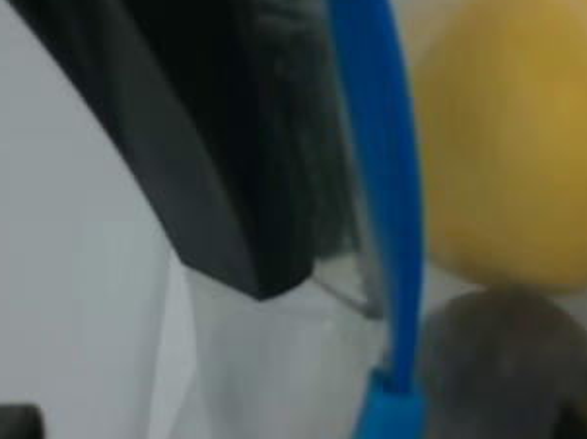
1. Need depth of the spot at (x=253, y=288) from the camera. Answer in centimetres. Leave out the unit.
12.4
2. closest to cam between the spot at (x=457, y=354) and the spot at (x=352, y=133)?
spot at (x=352, y=133)
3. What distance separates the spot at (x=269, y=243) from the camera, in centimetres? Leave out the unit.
12.0
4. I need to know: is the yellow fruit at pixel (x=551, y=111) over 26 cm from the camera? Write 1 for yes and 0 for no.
0
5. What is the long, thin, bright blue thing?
A blue plastic-looking strip or handle
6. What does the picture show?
A blurry close-up of a black angular object and a bright blue strip, with a rounded yellow object and a dark rounded object beside them on a pale surface.
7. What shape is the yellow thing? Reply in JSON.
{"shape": "round"}
